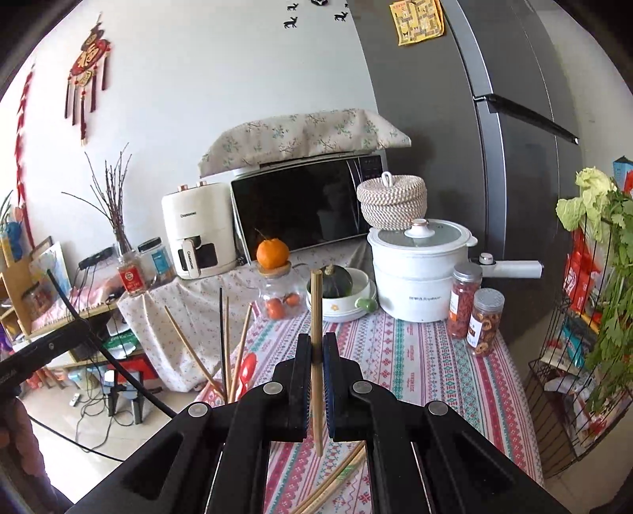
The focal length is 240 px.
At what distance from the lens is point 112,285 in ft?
2.369

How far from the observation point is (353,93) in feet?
2.647

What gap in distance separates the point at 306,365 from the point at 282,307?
52.6cm

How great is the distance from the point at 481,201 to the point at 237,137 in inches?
25.92

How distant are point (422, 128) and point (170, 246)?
0.912 m

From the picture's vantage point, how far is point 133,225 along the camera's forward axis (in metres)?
0.799

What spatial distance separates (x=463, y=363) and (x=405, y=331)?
0.148 metres

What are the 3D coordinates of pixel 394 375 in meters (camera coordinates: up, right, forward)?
(-0.169, 0.133, 0.387)

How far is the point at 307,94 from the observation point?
78.4 cm

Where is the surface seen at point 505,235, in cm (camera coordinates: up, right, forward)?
(10.8, 47.0, 47.2)

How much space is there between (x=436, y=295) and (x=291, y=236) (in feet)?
1.394

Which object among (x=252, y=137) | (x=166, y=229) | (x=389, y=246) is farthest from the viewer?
(x=166, y=229)

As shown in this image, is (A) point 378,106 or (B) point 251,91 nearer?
(B) point 251,91

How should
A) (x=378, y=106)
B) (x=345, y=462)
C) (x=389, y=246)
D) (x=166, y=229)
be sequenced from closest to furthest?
(x=345, y=462)
(x=389, y=246)
(x=166, y=229)
(x=378, y=106)

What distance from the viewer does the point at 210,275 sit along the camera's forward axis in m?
0.720

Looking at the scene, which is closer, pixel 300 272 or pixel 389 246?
pixel 389 246

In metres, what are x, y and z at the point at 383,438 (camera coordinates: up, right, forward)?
(-0.044, 0.018, 0.055)

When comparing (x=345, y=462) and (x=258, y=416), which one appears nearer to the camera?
(x=258, y=416)

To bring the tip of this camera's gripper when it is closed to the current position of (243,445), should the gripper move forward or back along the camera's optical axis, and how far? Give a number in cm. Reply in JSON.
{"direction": "back", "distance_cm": 7.7}

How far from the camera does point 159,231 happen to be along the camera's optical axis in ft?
2.778

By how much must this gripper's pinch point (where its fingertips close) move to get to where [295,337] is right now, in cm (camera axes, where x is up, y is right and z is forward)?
(-9.6, -5.1, 40.3)

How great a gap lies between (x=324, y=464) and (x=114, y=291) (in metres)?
0.949

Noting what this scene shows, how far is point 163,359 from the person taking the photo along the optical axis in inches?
27.52

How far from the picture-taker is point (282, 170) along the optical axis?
602 mm

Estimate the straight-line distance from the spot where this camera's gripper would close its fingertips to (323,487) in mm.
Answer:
248

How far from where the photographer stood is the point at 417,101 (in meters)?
0.588

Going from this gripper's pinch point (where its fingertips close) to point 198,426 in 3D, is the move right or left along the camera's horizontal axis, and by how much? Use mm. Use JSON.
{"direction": "left", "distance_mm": 38}
